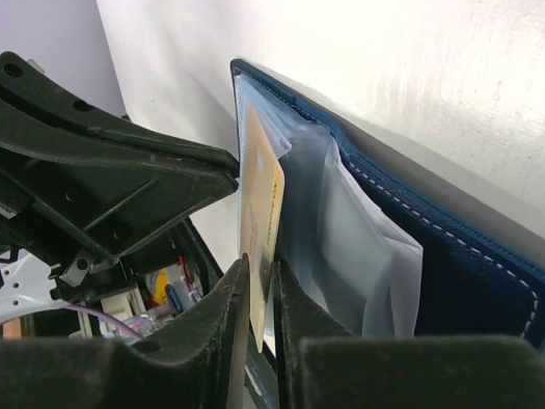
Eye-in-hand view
What is the distance between the camera and the point at column 329, row 194? No need to be exact.
0.12 m
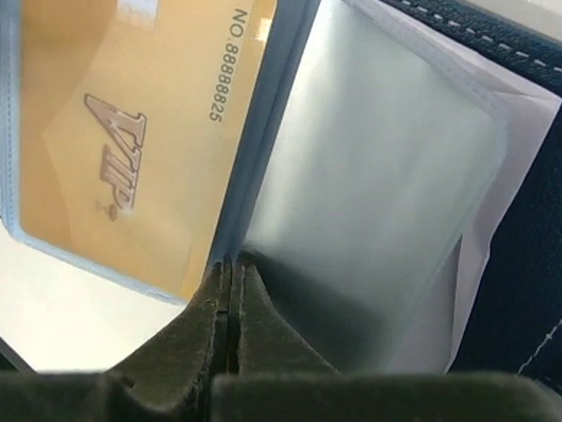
What is the distance between the camera and the point at column 202, row 157? No need to be exact.
0.13 m
